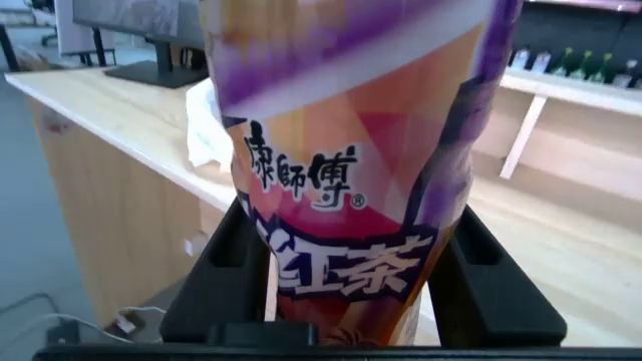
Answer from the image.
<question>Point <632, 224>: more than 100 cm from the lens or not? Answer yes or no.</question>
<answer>No</answer>
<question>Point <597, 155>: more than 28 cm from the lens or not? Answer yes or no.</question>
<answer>Yes</answer>
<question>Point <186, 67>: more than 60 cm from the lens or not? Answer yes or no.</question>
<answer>Yes</answer>
